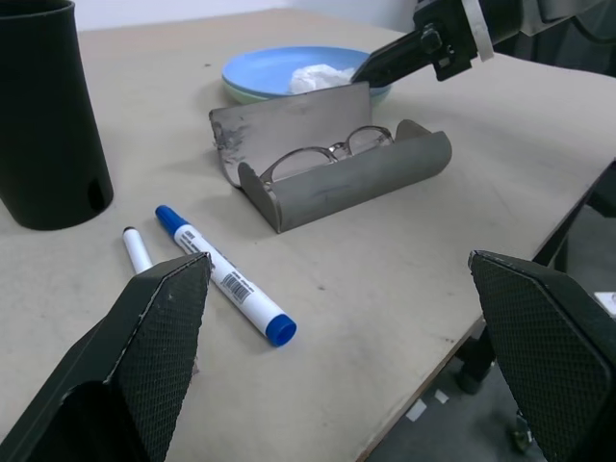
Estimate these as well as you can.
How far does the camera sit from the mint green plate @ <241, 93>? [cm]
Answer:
37.3 centimeters.
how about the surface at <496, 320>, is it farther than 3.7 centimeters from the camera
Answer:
Yes.
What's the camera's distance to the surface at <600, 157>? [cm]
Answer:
34.7 centimeters.
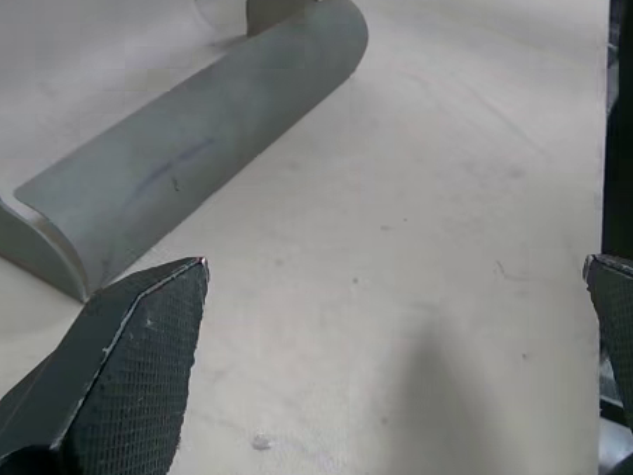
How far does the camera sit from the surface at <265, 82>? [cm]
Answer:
17.2 centimeters.
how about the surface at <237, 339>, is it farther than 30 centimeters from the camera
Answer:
No.
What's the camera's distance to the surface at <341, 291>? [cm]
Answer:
14.4 centimeters.
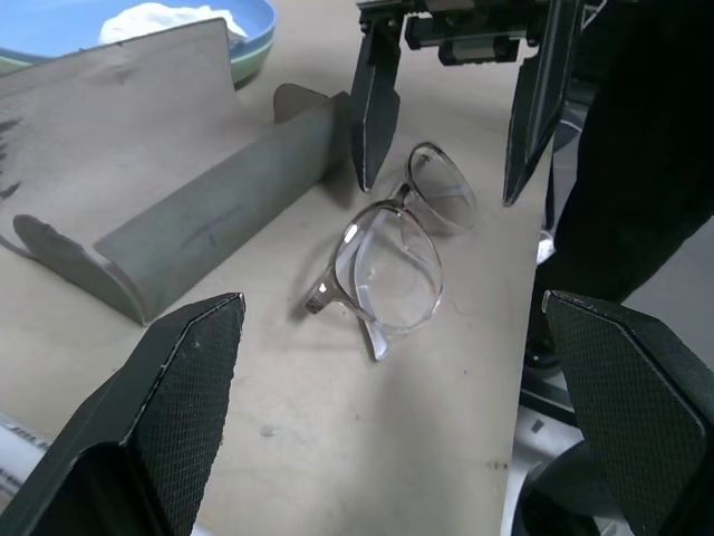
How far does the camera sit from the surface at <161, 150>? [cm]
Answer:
22.2 centimeters.
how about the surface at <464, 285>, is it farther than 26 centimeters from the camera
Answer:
No.
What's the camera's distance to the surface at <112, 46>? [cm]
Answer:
19.3 centimeters.
